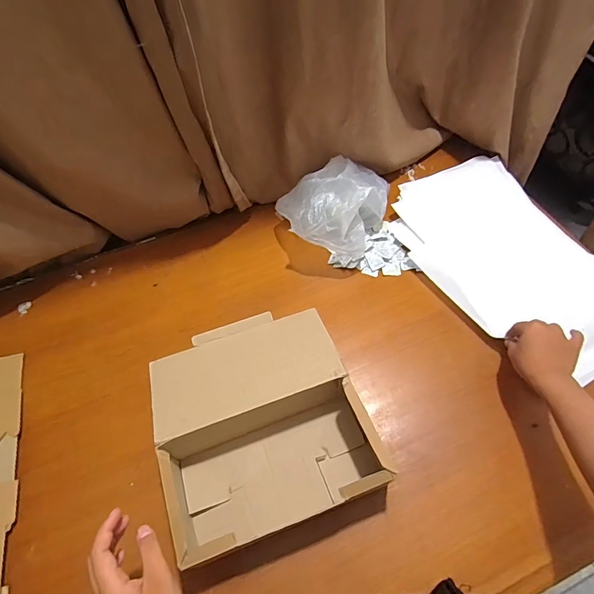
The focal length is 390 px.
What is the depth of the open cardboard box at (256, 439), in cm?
56.4
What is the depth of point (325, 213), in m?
0.685
